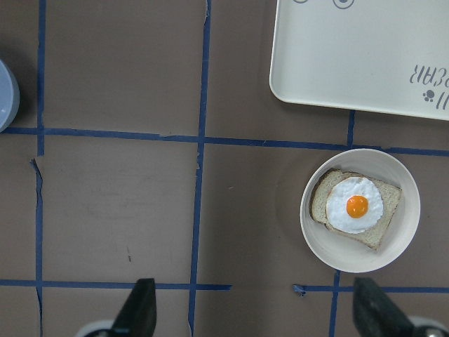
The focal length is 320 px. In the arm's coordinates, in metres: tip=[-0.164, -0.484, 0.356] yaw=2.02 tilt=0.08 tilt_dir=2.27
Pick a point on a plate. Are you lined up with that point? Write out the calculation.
Plate: pixel (344, 253)
Going straight down, the gripper lands at: (216, 186)
Offset right in the image ≈ 0.211 m
Offset up in the image ≈ -0.114 m
Image right, in the arm's axes = (cos(yaw), sin(yaw)) = (cos(2.02), sin(2.02)) = (-0.434, 0.901)
Image up, in the arm's axes = (-sin(yaw), cos(yaw)) = (-0.901, -0.434)
Move = offset right × image right + offset up × image up = 0.211 × (-0.434, 0.901) + (-0.114) × (-0.901, -0.434) = (0.011, 0.240) m
Goal = tip + move = (-0.164, -0.484) + (0.011, 0.240) = (-0.153, -0.244) m
Length of the move = √(0.011² + 0.240²) = 0.240 m
Lined up (within 0.02 m)? 0.240 ≥ 0.02, so no
